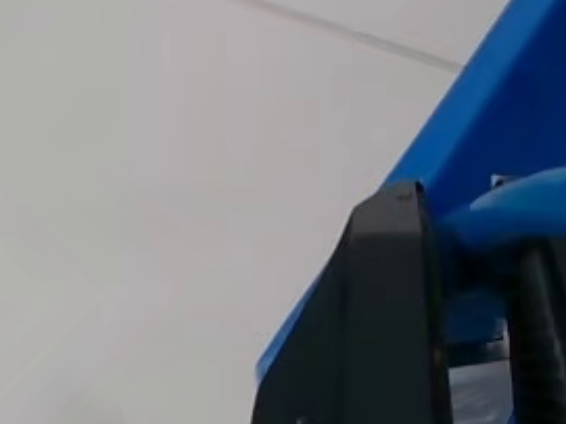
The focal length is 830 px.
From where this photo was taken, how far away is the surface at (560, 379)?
6.5 centimetres.
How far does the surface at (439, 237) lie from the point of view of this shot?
The depth is 8.5 centimetres.
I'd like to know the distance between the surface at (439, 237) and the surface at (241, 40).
Somewhere around 31.3 centimetres.
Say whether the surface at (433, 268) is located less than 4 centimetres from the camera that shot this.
no
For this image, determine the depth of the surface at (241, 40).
38.5 centimetres, roughly.
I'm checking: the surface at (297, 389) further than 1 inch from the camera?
yes
